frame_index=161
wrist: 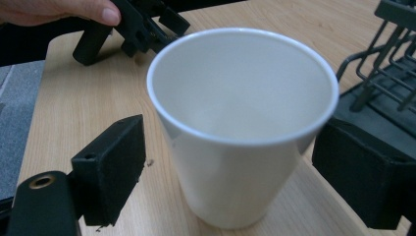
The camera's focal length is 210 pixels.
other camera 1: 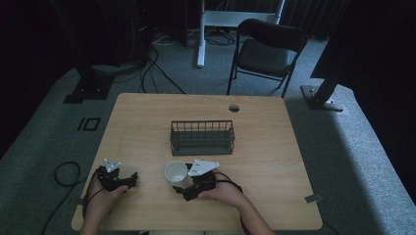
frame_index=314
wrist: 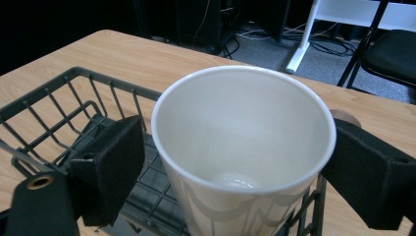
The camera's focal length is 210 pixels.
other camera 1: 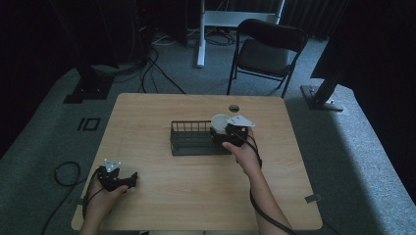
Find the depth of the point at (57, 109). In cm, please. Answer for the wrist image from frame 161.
The point at (57, 109) sits about 21.9 centimetres away.

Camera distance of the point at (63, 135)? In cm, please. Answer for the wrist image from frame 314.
I'd say 28.1 centimetres.

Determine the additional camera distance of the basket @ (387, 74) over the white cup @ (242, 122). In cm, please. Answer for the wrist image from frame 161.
3.2 centimetres more distance.

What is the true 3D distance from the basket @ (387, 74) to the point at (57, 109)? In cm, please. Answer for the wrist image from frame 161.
approx 30.6 centimetres

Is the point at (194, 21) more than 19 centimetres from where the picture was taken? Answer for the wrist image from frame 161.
yes

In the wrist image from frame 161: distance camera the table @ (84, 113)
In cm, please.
It's about 21.4 centimetres away.

